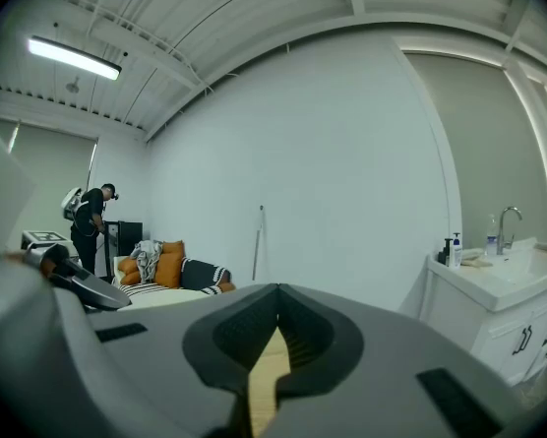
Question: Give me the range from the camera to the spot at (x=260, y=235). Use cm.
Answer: Depth: 102.3 cm.

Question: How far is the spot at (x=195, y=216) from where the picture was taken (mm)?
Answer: Roughly 1411 mm from the viewpoint.

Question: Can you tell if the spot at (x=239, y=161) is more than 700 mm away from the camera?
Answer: Yes

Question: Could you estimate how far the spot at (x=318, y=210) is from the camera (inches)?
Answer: The depth is 32.8 in.

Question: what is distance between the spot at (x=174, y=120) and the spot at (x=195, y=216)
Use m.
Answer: It's about 1.817 m.

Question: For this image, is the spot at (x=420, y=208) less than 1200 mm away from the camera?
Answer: Yes

